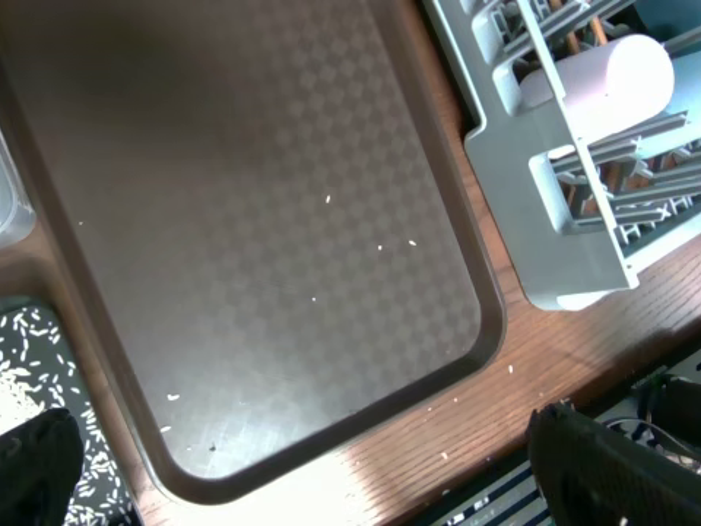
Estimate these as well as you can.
Prompt: In the approach direction, what's the distance between the fingertips and the brown tray at column 221, row 130, in centimetres? Digits only.
Response: 28.3

Prompt: Based on this wrist cam shot, is the brown tray at column 221, row 130 left of where the TCP is now?
Response: yes

Prompt: Homework: in the wrist camera image, how far above or below the gripper axis is the brown tray at column 221, row 130, in centimetres? Digits only. Positive means up.
Response: +0.7

